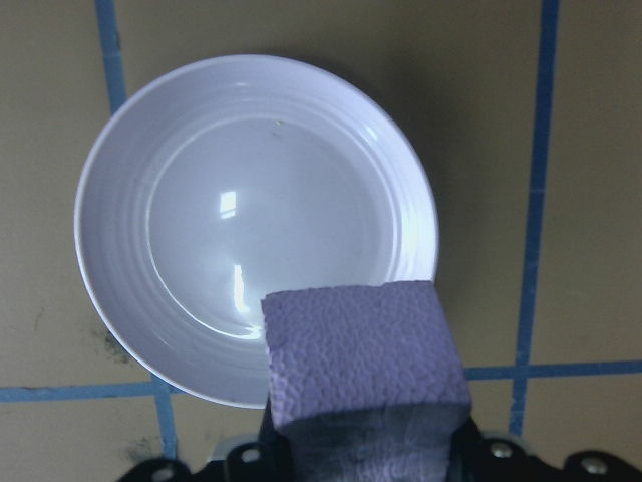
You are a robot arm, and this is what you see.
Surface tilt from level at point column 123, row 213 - 30°
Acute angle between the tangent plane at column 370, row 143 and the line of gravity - 54°
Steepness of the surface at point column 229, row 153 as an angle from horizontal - 4°
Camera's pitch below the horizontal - 75°
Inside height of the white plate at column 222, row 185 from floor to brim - 22 millimeters
